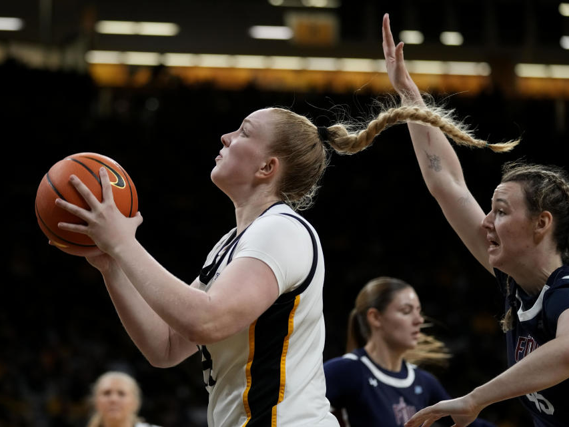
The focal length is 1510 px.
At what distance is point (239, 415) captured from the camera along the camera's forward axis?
4.12 metres

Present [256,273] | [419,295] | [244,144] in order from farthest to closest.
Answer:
[419,295], [244,144], [256,273]

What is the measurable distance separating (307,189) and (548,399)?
3.37 ft

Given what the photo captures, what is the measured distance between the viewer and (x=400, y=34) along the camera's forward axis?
3248cm

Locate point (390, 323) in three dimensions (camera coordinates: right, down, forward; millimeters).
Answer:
(615, 640, 8745)

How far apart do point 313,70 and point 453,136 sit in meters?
28.0

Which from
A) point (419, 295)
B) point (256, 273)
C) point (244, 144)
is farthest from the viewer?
point (419, 295)

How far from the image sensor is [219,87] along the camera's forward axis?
96.3ft

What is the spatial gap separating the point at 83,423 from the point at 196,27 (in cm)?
1539

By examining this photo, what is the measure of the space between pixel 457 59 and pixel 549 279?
97.2 feet

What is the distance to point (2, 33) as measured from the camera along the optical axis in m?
30.9

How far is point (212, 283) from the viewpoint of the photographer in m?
4.37

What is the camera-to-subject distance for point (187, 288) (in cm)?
364

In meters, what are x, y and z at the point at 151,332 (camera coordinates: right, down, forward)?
(-0.41, 0.37, 4.71)

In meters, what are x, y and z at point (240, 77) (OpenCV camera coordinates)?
(-0.96, -2.96, 32.95)

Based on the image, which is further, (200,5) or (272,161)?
(200,5)

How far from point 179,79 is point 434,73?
7.65 m

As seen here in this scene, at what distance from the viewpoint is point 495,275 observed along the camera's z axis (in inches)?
214

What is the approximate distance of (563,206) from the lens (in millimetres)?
4770

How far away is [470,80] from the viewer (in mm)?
34246

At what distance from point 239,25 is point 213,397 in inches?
1118

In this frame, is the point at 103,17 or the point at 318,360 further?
the point at 103,17

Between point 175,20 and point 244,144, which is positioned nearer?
point 244,144
